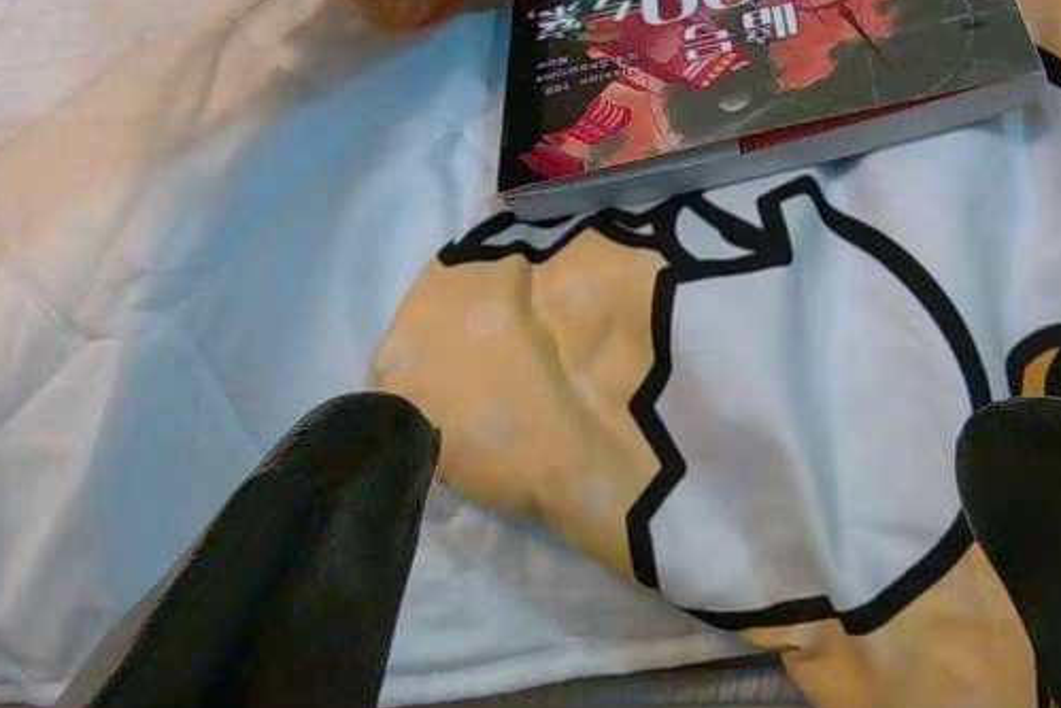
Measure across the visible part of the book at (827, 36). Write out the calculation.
Actual size ≈ 15.0 cm
Endpoints: (511, 36), (1028, 36)
Apparent size = 1028 − 511 = 517 px
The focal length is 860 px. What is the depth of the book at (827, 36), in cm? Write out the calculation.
Depth = focal length × actual size ÷ apparent size = 860 × 15.0 ÷ 517 = 25.0 cm
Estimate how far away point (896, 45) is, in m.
0.224
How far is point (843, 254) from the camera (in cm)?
21.4
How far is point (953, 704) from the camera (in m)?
0.192
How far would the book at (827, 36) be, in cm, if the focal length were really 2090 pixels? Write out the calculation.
Depth = focal length × actual size ÷ apparent size = 2090 × 15.0 ÷ 517 = 60.6 cm
